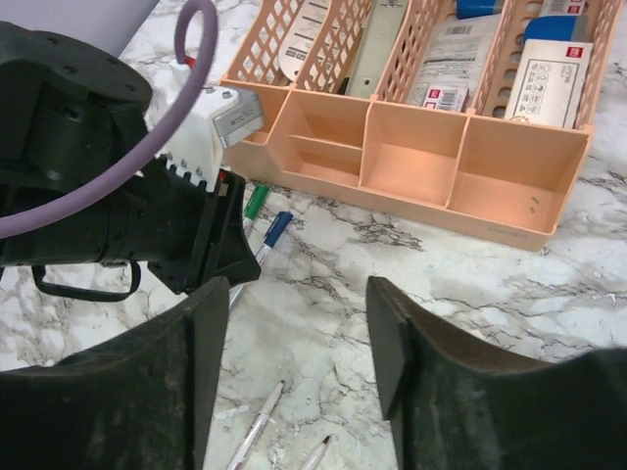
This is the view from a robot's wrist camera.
Side offset from my fingertips to the marble? No need to be exact. Spell it out.
twenty centimetres right
From the tips of the fingers, how far forward along the approach axis is the marble? No need to be exact. Spell it out.
seven centimetres
How far is the fingertip position from the pen near (242, 452)? No need to be exact. Spell it out.
twenty-six centimetres
